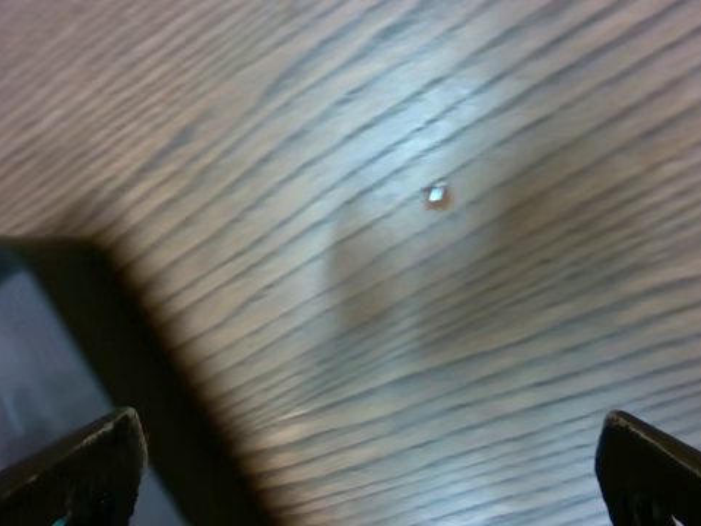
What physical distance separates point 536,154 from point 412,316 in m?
0.070

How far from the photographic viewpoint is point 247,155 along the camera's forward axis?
17.5 cm

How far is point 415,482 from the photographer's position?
185 millimetres

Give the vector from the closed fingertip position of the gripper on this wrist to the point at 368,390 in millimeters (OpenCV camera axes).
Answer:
(4, 15, 87)

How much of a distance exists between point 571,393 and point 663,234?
2.43 inches

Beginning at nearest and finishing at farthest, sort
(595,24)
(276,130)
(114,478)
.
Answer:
1. (114,478)
2. (595,24)
3. (276,130)

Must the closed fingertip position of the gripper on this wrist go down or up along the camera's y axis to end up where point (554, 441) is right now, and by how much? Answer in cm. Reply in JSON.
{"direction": "down", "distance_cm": 3.0}

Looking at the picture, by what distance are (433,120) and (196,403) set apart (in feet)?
0.486

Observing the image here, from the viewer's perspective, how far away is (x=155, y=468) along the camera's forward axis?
16.3 cm

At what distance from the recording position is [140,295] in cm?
19.8

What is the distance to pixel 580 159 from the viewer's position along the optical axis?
0.148 m

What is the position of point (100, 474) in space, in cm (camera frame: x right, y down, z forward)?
(-4.3, 3.6, 8.3)

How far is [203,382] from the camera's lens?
0.654 ft

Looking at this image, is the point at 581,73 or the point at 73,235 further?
the point at 73,235

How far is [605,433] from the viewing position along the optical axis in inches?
3.60

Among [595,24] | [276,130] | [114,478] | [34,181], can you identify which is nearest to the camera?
[114,478]

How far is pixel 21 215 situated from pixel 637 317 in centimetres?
24.3

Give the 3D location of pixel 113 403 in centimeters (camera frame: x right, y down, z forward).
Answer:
(-8.0, 4.7, 16.2)

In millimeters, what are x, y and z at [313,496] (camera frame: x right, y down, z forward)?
(-15, 97, 198)

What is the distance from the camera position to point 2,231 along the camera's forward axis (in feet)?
0.685

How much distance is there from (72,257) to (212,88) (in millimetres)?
82

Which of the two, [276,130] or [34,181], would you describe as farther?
[34,181]

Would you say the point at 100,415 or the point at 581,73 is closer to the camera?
the point at 581,73

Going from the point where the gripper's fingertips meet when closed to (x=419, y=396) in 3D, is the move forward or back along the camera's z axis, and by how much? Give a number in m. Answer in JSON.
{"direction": "forward", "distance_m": 0.083}

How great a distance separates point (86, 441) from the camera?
0.260 feet

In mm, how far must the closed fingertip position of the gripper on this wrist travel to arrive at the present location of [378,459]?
102

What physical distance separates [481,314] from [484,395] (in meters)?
0.031
